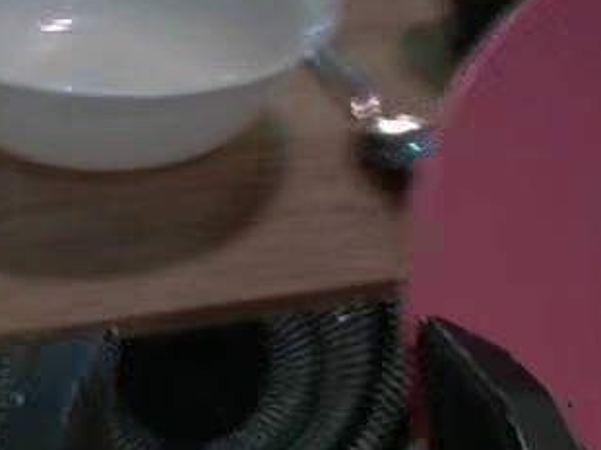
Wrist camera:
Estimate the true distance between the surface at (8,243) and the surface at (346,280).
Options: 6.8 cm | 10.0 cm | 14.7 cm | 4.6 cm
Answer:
10.0 cm
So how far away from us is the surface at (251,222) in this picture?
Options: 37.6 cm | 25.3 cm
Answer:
25.3 cm
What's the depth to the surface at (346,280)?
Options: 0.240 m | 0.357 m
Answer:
0.240 m
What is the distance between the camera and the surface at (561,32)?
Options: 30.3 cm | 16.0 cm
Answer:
16.0 cm
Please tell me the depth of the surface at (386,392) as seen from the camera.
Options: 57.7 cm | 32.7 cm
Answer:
57.7 cm
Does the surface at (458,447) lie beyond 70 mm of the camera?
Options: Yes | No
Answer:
Yes
